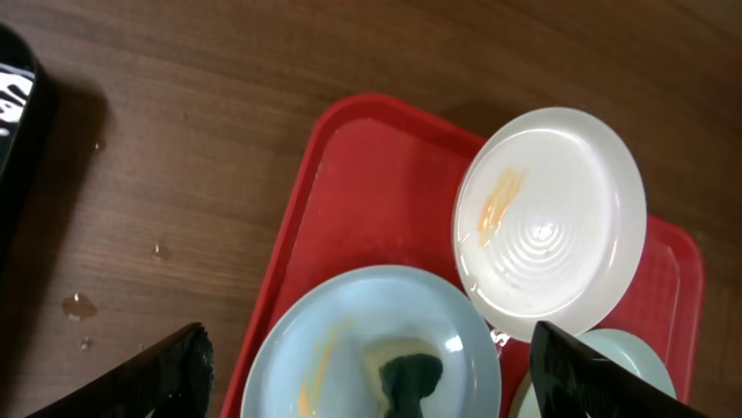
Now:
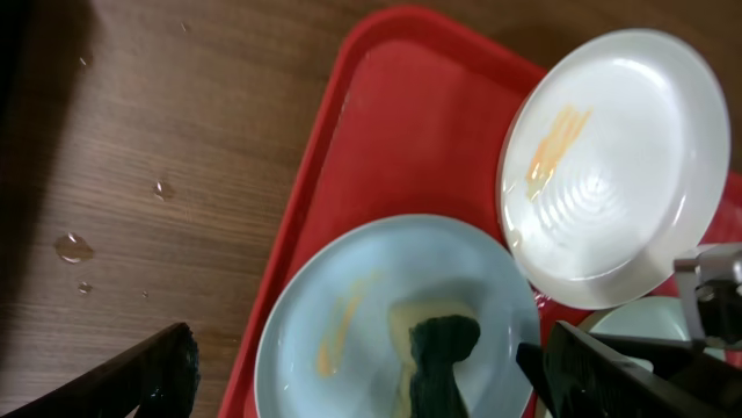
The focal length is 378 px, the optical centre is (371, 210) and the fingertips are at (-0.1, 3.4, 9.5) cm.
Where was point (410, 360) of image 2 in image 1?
[383, 397]
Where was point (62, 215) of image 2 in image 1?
[70, 277]
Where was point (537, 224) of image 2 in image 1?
[490, 269]
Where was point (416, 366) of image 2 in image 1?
[388, 402]
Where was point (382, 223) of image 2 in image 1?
[353, 273]
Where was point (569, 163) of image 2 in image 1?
[514, 214]
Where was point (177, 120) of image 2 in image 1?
[175, 191]
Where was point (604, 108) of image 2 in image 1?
[538, 167]
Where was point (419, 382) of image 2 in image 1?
[391, 416]
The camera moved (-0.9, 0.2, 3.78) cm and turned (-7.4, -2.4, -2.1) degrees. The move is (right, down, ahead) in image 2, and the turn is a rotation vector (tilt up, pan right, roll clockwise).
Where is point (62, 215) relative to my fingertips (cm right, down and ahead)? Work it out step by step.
Match in image 1: (70, 277)
Lens distortion: small
With the camera's turn undone = (70, 277) rotated by (7.4, 2.4, 2.1) degrees = (97, 216)
Shift in x = 97 - 62 = 35 px
Pixels from centre = 97 - 371 = -274 px
Depth = (focal length * move right - pixels from centre * move ahead) / shift = (378 * (-0.9) - (-274) * 3.78) / 35 = (-340.2 - (-1035.72)) / 35 = 695.52 / 35 = 19.9 cm
Right of the camera: about -16.5 cm
Down from the camera: about 0.3 cm
Offset = (right, down, depth) - fingertips = (-16.5, 0.3, 19.9) - (-0.1, 3.4, 9.5) = (-16.4, -3.1, 10.4) cm
Between the fingers? no
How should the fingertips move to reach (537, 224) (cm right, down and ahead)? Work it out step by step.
Match in image 1: (490, 269)
Lens distortion: small
With the camera's turn undone = (490, 269) rotated by (7.4, 2.4, 2.1) degrees = (505, 225)
Shift in x = 505 - 537 = -32 px
Pixels from centre = 505 - 371 = 134 px
Depth = (focal length * move right - pixels from centre * move ahead) / shift = (378 * (-0.9) - 134 * 3.78) / (-32) = (-340.2 - 506.52) / (-32) = -846.72 / (-32) = 26.5 cm
Right of the camera = (x - centre x) * depth / focal length = (537 - 371) * 26.5 / 378 = 11.6 cm
Down from the camera = (y - centre y) * depth / focal length = (224 - 210) * 26.5 / 378 = 1.0 cm
Offset = (right, down, depth) - fingertips = (11.6, 1.0, 26.5) - (-0.1, 3.4, 9.5) = (11.7, -2.4, 17.0) cm
Between the fingers? no
